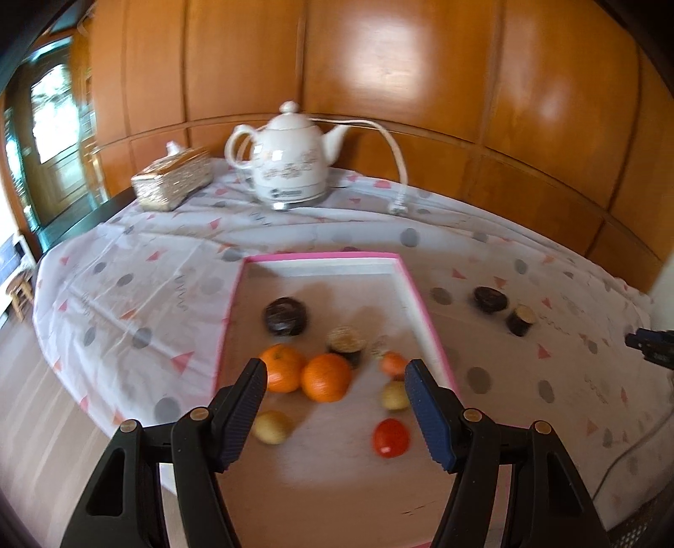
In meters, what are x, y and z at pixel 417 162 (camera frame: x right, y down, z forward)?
(0.173, -0.275, 0.475)

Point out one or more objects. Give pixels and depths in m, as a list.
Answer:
- cut dark fruit [346,340]: 0.221 m
- gilt tissue box [173,184]: 0.441 m
- white electric kettle [291,167]: 0.401 m
- pink-rimmed tray [417,299]: 0.258 m
- dark round fruit [285,315]: 0.240 m
- red fruit [391,439]: 0.161 m

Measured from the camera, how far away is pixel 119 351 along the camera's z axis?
0.213 meters

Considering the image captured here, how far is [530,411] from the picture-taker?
19.4 cm

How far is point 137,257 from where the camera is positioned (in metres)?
0.341

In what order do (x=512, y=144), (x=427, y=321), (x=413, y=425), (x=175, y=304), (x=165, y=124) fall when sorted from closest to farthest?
(x=413, y=425)
(x=427, y=321)
(x=175, y=304)
(x=512, y=144)
(x=165, y=124)

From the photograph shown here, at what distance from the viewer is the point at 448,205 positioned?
483mm

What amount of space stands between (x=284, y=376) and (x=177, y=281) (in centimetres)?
22.2

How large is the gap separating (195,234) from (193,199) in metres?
0.171

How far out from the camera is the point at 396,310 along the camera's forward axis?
0.281m

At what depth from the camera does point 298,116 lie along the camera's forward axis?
38.4 cm

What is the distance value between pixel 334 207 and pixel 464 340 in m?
0.327

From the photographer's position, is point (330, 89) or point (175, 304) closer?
point (175, 304)

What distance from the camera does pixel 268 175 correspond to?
1.352ft

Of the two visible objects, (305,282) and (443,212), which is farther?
(443,212)

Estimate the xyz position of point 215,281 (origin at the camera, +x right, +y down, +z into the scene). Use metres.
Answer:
(-0.153, -0.015, 0.307)

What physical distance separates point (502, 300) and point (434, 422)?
0.271 metres

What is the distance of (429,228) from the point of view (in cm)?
38.5
